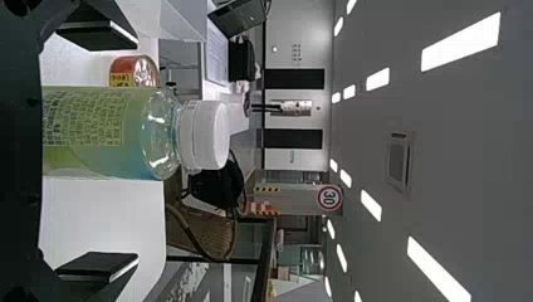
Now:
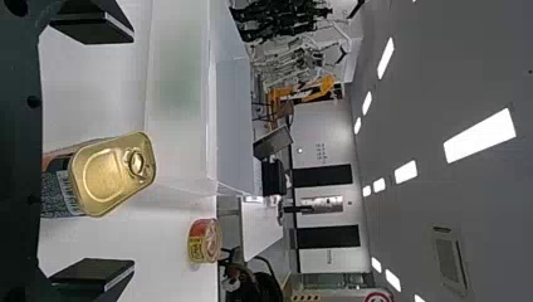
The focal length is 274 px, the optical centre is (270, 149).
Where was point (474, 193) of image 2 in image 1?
[438, 103]
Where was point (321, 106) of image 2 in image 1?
[301, 0]
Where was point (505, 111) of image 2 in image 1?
[497, 15]
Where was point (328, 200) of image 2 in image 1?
[297, 104]
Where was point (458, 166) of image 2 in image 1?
[430, 75]
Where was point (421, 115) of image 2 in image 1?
[407, 17]
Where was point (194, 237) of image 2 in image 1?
[117, 73]
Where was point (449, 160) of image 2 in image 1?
[423, 68]
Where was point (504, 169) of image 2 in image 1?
[473, 80]
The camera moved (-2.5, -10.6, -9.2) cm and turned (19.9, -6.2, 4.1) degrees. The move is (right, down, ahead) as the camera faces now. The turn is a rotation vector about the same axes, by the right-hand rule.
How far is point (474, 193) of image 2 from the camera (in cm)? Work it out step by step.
Match in image 1: (438, 103)
Lens distortion: small
With the camera's turn undone = (438, 103) rotated by (-19.9, 6.2, -4.1) degrees = (480, 185)
Shift in y = 185 - 193 = -8 px, too small to triangulate
Depth ~ 279.1 cm
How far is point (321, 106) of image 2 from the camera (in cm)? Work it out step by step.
Match in image 1: (301, 0)
Lens distortion: small
With the camera's turn undone = (301, 0) rotated by (-19.9, 6.2, -4.1) degrees = (320, 104)
Shift in y = 104 - 106 = -2 px, too small to triangulate
Depth ~ 625.6 cm
